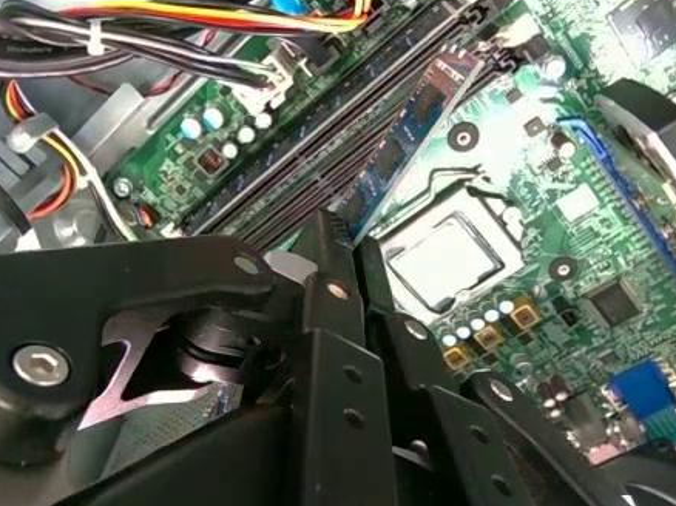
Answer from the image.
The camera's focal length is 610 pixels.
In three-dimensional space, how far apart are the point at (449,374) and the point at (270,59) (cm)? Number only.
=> 13.0
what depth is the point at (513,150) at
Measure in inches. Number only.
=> 9.6
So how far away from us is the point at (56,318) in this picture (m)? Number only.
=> 0.079
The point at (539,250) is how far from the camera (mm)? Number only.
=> 265
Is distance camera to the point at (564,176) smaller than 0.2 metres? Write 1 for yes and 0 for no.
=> 0
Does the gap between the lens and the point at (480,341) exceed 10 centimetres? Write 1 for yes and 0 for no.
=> 1
